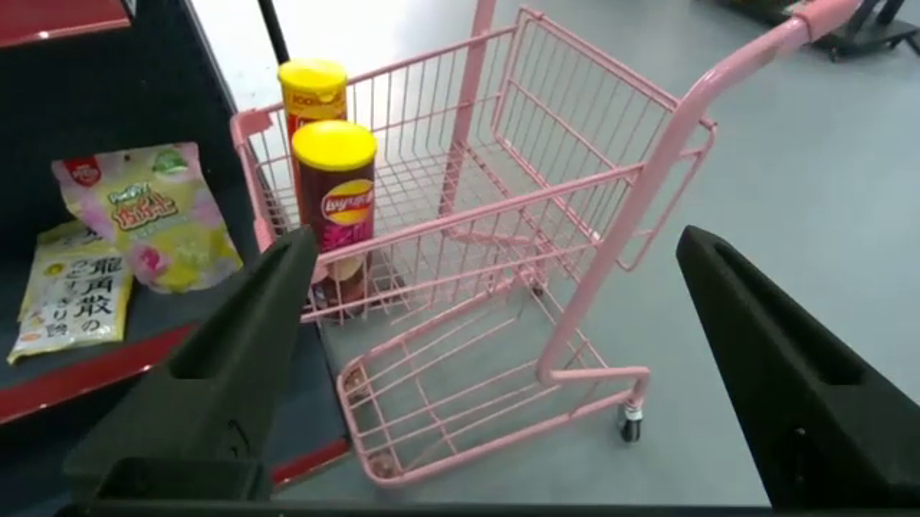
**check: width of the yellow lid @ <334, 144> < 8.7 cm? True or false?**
True.

